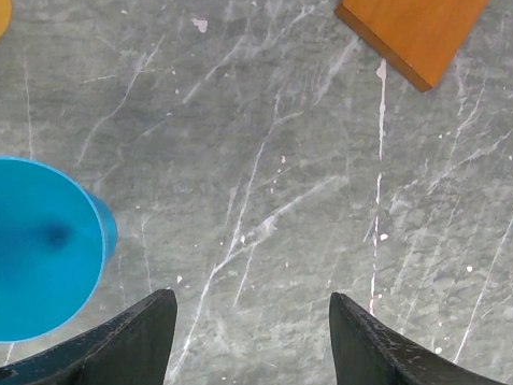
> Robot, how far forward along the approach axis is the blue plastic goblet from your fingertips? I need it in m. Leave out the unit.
0.085
